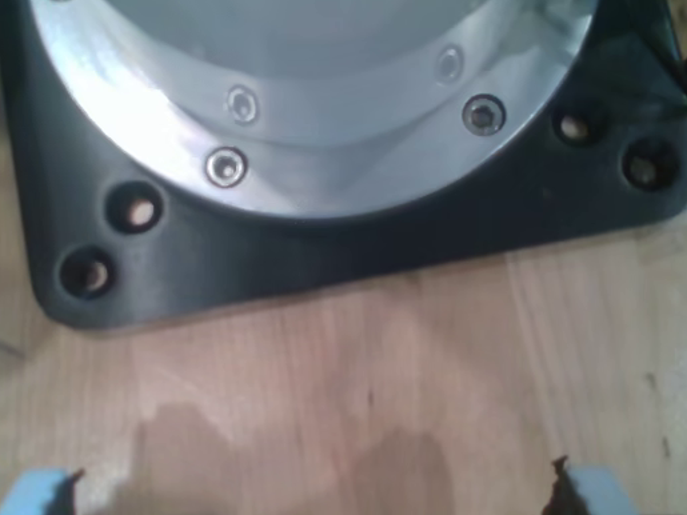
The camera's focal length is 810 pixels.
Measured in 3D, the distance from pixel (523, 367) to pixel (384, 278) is 4 centimetres.
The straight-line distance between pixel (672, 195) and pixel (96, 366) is 13 centimetres.
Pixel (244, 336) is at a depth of 18 centimetres.
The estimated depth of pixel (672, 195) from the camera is 18 centimetres.
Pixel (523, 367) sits 18 centimetres from the camera.
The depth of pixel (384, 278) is 18 centimetres.
